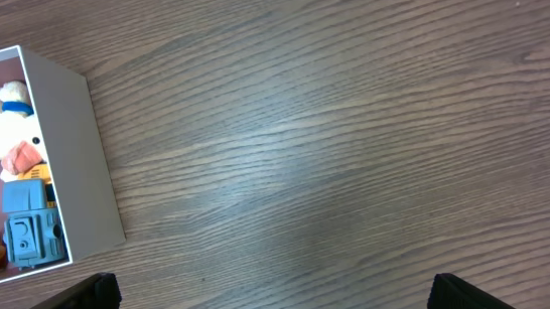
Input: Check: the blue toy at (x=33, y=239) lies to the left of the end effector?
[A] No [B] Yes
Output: B
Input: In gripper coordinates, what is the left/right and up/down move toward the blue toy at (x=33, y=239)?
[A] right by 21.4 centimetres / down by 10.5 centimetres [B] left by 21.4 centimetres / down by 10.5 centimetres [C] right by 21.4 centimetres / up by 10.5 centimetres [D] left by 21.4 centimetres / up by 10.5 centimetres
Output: B
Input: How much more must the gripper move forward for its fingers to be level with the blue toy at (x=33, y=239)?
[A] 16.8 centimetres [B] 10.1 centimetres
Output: A
